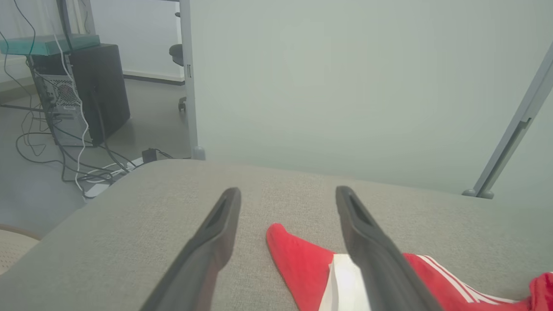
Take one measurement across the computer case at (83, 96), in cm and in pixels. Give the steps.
Real size ≈ 47.0 cm
Edges: (42, 104), (125, 89)
Size in the image = √((125 - 42)² + (104 - 89)²) = 84 px
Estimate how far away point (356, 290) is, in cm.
22.4
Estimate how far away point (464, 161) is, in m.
0.771
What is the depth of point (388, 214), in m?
0.396
